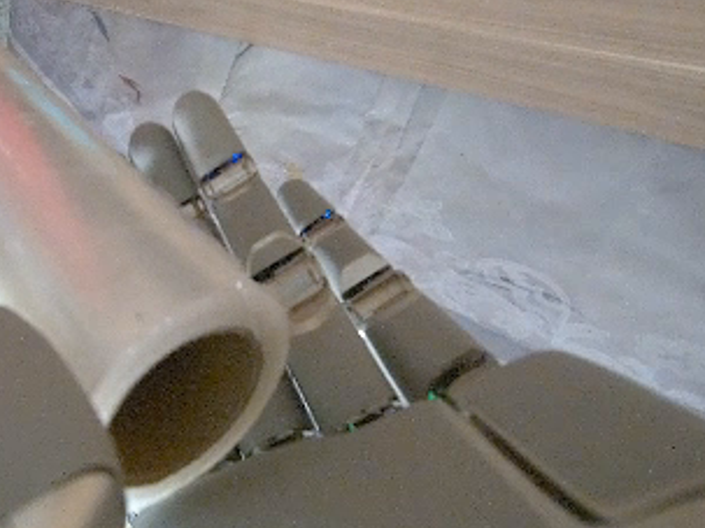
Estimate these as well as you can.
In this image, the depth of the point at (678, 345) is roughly 50 cm.
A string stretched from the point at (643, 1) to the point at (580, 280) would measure 26 cm.
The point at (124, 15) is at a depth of 71 cm.
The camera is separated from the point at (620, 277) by 52 cm.
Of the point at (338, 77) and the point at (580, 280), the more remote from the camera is the point at (338, 77).
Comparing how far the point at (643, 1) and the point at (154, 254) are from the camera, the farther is the point at (643, 1).
